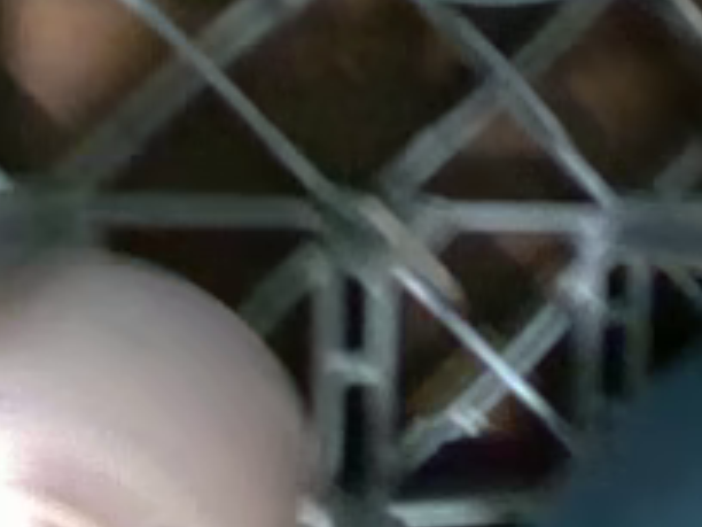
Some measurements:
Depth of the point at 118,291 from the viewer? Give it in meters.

Around 0.168 meters

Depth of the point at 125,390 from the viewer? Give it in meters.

Around 0.129 meters

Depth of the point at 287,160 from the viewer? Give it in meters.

Around 0.204 meters

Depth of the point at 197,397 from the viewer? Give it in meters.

Around 0.145 meters

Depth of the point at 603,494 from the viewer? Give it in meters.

Around 0.168 meters

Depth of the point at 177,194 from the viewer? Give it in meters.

Around 0.207 meters

